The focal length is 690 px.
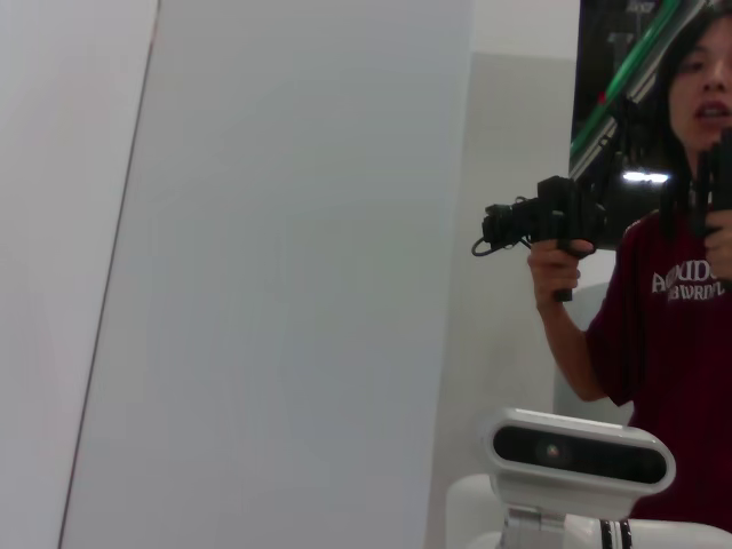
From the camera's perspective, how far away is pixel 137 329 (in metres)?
0.774

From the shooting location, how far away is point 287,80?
83.6 centimetres

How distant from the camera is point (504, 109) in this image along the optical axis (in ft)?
6.562

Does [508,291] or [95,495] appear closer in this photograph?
[95,495]

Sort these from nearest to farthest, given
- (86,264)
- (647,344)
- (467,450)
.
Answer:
1. (86,264)
2. (647,344)
3. (467,450)

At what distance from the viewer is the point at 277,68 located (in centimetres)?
83.8

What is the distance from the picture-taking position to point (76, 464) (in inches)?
29.43

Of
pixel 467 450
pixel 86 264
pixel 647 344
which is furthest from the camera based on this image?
pixel 467 450

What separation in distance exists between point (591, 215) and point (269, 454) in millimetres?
601

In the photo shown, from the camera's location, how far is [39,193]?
2.055 ft

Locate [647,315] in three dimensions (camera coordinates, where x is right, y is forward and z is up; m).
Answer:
(0.483, 1.172, -0.063)

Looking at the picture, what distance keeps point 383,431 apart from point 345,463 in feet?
0.176

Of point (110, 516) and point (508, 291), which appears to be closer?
point (110, 516)

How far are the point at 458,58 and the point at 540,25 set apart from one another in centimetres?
133.5

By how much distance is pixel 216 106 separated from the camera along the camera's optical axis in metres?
0.824

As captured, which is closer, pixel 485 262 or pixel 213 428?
pixel 213 428

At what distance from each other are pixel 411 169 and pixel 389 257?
0.110 meters

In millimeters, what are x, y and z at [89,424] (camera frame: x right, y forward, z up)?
(-288, 755, -159)

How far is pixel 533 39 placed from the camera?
2.034 m

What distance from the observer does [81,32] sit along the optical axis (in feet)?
2.206

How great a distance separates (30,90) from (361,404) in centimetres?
44.7

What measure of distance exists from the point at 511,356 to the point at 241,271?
1.210 metres

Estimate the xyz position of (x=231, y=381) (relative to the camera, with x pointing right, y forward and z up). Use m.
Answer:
(-0.140, 0.770, -0.115)
